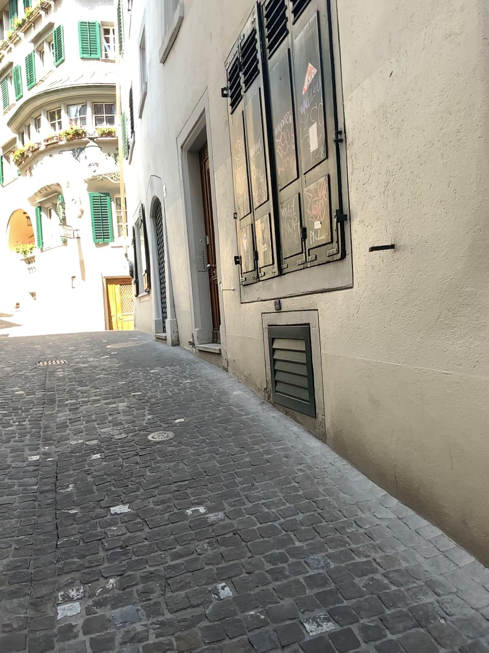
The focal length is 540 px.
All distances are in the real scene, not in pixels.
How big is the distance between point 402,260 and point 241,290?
2.61 m

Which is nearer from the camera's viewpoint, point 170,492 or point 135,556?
point 135,556

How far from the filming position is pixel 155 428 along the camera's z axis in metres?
4.05

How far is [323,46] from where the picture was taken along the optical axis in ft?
10.1

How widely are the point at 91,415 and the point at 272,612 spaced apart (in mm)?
2924

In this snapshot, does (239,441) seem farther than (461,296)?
Yes

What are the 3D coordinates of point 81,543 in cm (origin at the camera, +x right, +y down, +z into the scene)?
(-76, 101, 252)

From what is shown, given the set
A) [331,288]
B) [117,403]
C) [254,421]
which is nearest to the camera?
[331,288]

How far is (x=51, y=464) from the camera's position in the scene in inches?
138

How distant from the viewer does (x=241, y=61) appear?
4527 millimetres

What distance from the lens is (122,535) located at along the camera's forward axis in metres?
2.56

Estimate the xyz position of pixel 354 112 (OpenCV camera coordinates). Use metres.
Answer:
(0.55, -1.08, 2.78)

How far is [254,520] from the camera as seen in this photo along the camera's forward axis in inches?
103

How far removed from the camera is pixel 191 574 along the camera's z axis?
87.5 inches

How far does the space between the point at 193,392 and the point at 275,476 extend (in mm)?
1984

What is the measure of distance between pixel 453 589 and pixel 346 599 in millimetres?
404

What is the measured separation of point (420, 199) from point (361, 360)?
97cm

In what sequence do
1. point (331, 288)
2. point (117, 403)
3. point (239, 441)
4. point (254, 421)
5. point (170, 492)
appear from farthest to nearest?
1. point (117, 403)
2. point (254, 421)
3. point (239, 441)
4. point (331, 288)
5. point (170, 492)

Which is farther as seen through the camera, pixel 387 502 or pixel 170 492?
pixel 170 492

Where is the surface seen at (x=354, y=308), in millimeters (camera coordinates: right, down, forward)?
(596, -87, 2988)

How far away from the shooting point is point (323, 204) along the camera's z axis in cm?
321

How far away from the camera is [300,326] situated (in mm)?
3791

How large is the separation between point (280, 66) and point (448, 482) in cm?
296
